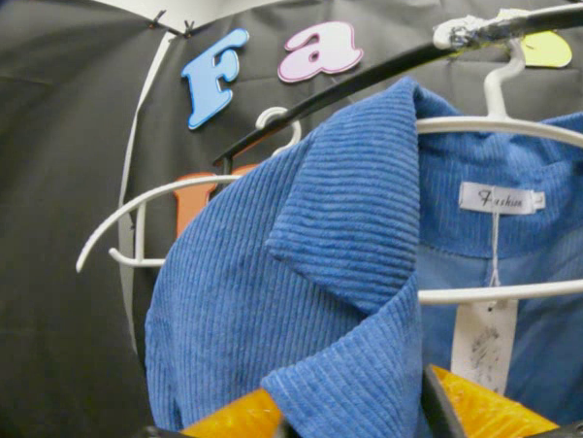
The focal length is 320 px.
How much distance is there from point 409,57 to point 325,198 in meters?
0.15

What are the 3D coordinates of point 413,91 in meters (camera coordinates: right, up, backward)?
(0.052, 0.067, -0.123)

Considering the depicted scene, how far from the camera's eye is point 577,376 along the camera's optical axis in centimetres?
9.6

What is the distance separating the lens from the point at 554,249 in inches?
4.58

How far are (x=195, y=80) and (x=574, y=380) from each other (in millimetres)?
1018

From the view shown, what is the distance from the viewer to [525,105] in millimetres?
457

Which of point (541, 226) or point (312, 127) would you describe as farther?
point (312, 127)

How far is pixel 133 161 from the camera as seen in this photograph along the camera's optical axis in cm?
81.4

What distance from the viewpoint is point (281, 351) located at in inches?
4.99

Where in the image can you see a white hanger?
(526,128)

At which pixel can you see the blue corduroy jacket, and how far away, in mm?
(332, 269), 103 mm

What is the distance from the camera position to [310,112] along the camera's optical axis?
0.908ft

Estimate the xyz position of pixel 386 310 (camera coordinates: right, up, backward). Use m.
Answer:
(0.031, -0.035, -0.097)

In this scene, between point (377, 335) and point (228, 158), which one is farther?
point (228, 158)

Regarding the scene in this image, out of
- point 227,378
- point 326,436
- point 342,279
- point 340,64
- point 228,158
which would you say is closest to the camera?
point 326,436

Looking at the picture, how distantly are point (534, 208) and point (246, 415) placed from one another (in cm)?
16.9

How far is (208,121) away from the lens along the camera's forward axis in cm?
76.6

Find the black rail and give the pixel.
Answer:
[574, 16]

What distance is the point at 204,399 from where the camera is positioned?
0.12 metres

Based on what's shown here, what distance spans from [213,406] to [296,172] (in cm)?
13.1
